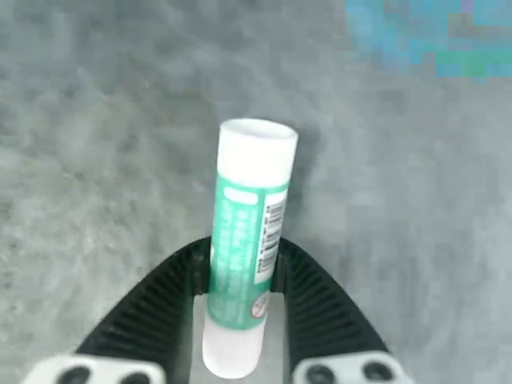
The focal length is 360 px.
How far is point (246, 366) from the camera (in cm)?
12.6
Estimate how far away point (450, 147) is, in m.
0.12
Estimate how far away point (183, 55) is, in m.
0.10
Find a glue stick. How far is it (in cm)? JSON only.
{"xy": [257, 148], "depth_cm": 9.4}
